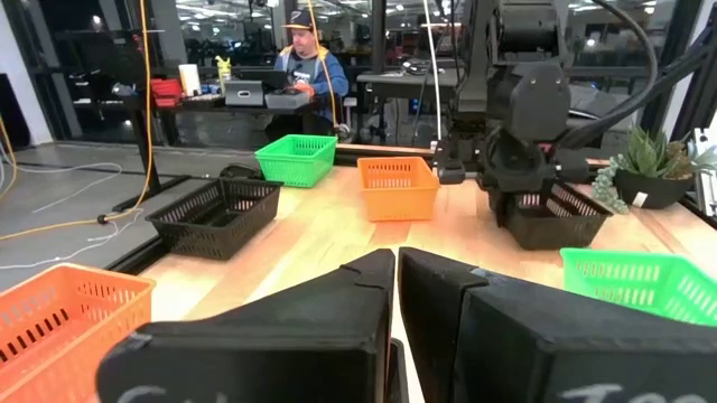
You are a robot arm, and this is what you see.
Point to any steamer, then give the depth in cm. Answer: I don't see any steamer in this image.
table visible? Write 1 for yes and 0 for no. Answer: 1
